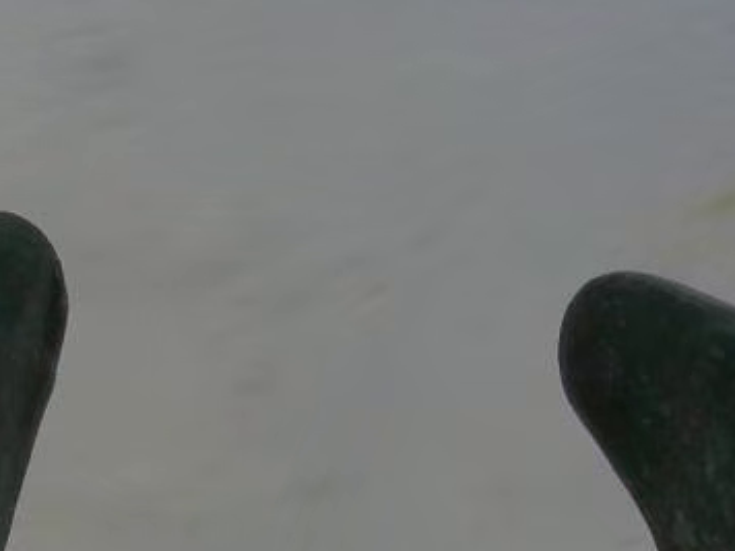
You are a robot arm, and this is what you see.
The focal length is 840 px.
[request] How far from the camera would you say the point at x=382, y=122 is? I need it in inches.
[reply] around 12 in
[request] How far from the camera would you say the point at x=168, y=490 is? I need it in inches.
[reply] around 18 in
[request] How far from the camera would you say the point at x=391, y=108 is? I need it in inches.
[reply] around 12 in
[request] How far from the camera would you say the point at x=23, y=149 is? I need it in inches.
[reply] around 13 in
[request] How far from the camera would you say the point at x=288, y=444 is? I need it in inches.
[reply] around 17 in
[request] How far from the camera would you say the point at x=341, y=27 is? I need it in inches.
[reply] around 11 in
